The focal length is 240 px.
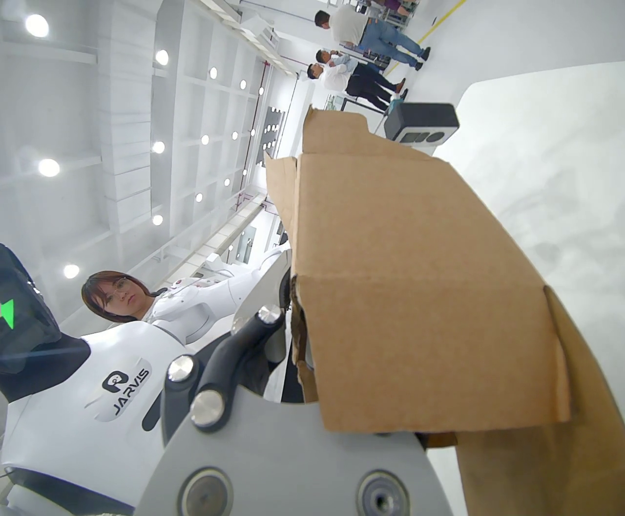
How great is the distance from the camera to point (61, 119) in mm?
2759

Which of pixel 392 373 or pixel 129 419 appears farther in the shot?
pixel 129 419

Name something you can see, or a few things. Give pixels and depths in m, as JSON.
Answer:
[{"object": "carton", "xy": [415, 293], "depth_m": 0.064}]

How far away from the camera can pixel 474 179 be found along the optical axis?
38.4cm

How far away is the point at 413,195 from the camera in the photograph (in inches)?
3.90

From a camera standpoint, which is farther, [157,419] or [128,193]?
[128,193]

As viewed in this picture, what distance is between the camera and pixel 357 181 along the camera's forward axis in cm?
10.5

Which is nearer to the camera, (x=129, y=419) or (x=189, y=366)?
(x=189, y=366)

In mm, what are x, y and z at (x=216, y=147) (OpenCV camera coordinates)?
(-2193, -2300, 5623)

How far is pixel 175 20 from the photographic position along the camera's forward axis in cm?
324.9

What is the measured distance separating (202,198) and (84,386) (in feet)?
19.906

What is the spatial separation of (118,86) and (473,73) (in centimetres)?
425.2

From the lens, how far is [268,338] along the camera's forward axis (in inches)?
3.02

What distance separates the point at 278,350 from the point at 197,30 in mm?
5495

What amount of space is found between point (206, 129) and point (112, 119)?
211.6 centimetres

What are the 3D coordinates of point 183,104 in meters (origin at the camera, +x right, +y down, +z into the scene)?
(-2.319, -2.583, 4.269)

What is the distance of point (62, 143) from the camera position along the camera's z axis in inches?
113.95

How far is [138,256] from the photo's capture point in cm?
462.1
